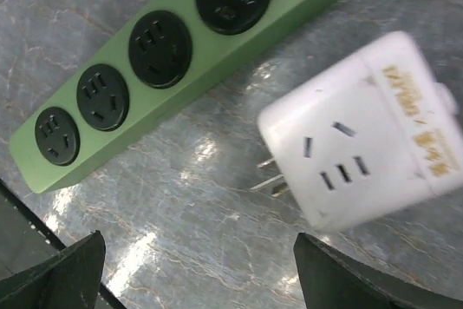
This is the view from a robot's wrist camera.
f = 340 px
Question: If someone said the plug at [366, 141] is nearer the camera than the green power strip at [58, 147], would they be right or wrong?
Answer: Right.

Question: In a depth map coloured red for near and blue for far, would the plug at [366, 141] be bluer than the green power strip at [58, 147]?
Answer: No.

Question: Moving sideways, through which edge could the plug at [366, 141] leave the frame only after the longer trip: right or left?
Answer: Left.

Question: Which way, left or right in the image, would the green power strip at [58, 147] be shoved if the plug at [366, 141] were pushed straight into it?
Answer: Left.

